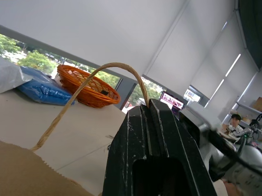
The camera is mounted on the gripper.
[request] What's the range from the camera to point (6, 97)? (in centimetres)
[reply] 39 centimetres
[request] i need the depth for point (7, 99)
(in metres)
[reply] 0.38 metres
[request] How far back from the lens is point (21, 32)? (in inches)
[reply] 25 inches
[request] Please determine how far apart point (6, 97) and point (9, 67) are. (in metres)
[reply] 0.07 metres
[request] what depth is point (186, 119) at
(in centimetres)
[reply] 19 centimetres
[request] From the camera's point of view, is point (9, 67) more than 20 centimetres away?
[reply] Yes
